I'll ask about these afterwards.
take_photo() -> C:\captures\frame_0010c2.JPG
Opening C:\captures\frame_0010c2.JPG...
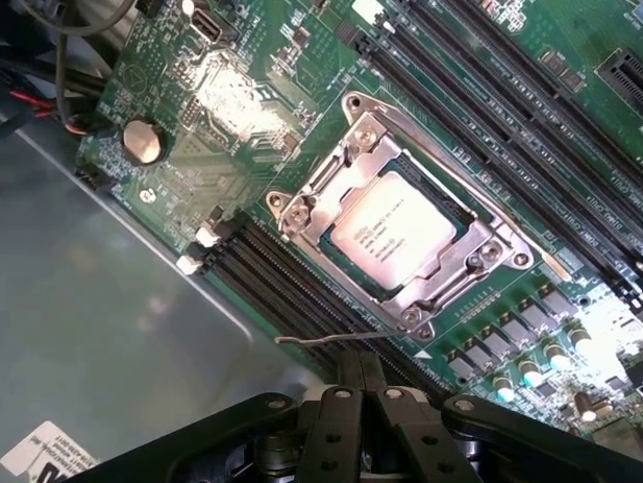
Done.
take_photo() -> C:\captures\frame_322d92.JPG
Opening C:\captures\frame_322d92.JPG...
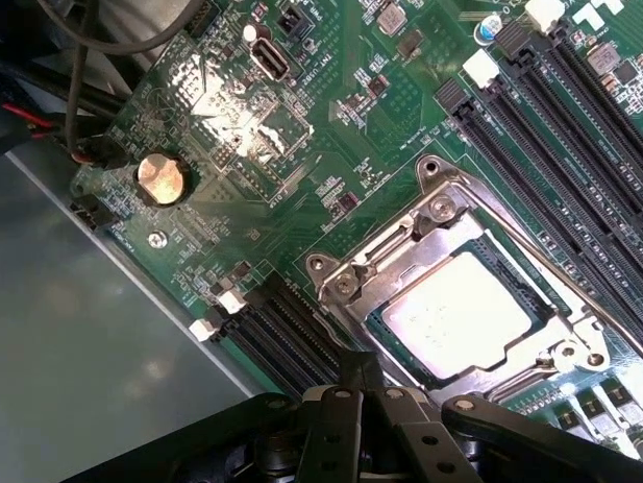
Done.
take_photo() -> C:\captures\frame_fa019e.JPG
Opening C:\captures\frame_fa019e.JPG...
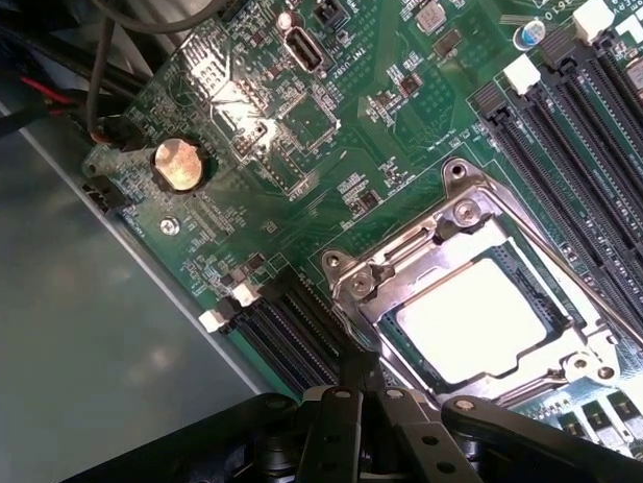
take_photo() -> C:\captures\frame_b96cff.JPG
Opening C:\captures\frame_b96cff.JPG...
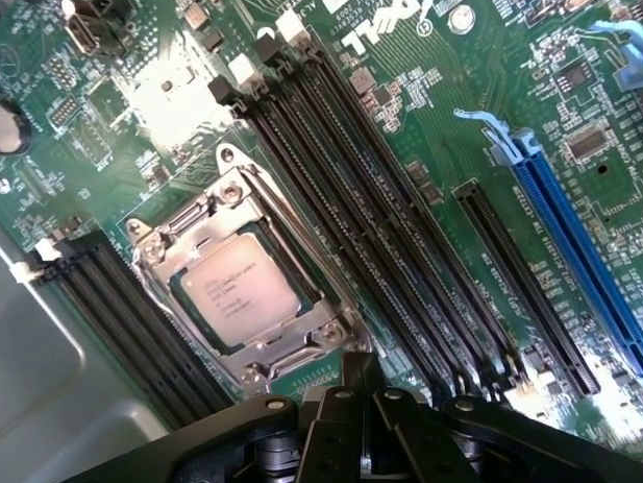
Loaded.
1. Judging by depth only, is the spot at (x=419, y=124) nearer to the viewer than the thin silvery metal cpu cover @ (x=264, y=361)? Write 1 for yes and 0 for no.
1
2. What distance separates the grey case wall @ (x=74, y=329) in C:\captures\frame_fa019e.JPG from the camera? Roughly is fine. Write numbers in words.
Fourteen centimetres
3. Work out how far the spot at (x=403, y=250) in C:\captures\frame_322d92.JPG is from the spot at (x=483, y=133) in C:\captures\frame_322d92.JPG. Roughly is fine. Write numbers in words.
Five centimetres
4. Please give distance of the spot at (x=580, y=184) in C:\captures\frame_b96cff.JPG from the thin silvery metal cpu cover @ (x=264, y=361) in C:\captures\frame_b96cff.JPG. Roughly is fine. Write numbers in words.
Fourteen centimetres
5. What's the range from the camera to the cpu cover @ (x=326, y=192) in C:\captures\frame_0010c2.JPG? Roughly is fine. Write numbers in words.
Eighteen centimetres
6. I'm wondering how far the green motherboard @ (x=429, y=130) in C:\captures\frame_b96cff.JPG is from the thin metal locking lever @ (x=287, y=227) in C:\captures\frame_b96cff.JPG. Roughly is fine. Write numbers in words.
Six centimetres
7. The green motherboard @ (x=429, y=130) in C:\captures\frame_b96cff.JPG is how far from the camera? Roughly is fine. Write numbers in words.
Fourteen centimetres
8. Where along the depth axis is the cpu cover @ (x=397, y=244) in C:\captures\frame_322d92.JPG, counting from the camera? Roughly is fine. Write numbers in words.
Fifteen centimetres
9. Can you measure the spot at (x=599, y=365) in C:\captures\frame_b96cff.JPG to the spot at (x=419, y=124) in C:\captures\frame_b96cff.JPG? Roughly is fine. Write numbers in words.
Eleven centimetres
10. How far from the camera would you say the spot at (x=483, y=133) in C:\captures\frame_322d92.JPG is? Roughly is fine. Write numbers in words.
Thirteen centimetres
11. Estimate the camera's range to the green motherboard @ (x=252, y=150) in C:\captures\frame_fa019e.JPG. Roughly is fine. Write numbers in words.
Fifteen centimetres
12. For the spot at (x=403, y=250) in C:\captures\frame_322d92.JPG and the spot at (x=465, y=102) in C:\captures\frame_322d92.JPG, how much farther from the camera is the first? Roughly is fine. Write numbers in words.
Three centimetres
